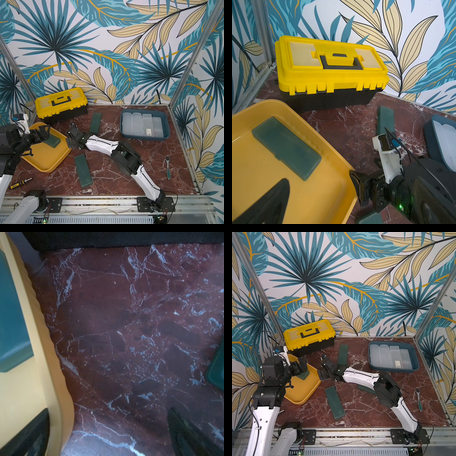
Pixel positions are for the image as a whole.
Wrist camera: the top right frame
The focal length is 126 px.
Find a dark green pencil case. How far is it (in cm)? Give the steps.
Position in the image: (286, 147)
Edge pixels: (259, 124), (314, 170)
Apparent span = √((314 − 259)² + (170 − 124)²) = 72 px
Physical span ≈ 19.5 cm
Depth = focal length × physical span ÷ apparent span = 126 × 19.5 ÷ 72 = 34.1 cm
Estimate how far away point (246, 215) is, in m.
0.062
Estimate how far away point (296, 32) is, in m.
0.493
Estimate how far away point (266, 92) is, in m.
0.452
